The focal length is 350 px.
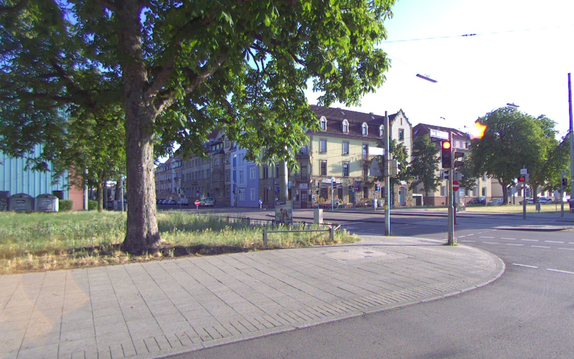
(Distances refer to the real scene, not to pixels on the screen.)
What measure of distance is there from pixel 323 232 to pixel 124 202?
18.7 ft

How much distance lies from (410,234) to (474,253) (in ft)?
14.9

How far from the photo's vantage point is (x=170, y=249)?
25.5 feet

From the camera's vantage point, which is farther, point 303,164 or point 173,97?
point 303,164

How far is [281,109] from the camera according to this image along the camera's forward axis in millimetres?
10746

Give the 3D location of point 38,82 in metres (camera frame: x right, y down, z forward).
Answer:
(-6.85, -2.57, 10.19)

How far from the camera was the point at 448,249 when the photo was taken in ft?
29.4

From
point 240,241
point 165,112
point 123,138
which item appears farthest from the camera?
point 240,241

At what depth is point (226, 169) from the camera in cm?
7916

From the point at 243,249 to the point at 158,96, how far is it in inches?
152

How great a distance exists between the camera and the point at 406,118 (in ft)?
218

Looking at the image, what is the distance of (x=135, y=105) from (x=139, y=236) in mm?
2683

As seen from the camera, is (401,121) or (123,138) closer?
(123,138)

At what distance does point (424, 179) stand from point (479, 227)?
34532 millimetres

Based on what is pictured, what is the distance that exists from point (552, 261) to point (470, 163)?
59.8m

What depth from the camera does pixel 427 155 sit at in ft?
163

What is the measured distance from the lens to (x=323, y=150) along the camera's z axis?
56.9m

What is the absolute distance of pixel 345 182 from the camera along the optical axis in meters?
59.1

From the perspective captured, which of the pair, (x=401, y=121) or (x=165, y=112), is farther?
(x=401, y=121)

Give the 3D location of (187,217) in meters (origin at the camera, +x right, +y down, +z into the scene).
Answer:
(-4.51, 1.65, 16.31)

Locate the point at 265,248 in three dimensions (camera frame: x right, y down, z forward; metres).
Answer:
(-0.49, 1.57, 8.34)

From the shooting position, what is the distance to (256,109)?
11.7m

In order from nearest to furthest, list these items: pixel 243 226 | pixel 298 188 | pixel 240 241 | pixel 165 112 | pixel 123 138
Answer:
pixel 123 138 → pixel 165 112 → pixel 240 241 → pixel 243 226 → pixel 298 188
